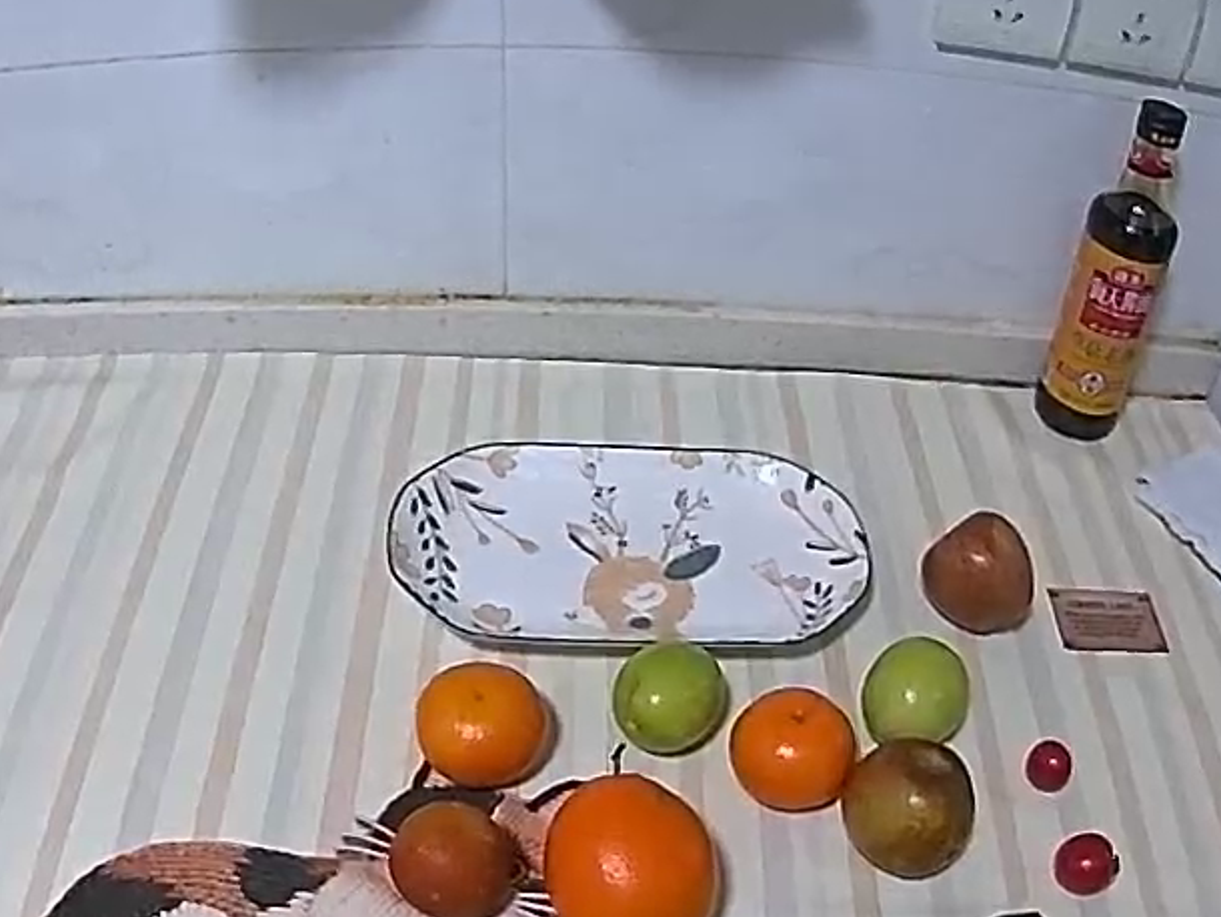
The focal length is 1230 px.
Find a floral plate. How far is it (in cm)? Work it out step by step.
Location: (535, 545)
Endpoints: (387, 544), (867, 544)
Apparent size = 867 − 387 = 480 px
Real size ≈ 27.5 cm
Depth = focal length × real size / apparent size = 1230 × 27.5 / 480 = 70.5 cm
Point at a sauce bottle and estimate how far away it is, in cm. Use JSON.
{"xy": [1103, 319], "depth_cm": 69.9}
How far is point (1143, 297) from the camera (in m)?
0.68
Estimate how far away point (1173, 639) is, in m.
0.64
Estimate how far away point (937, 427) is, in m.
0.78
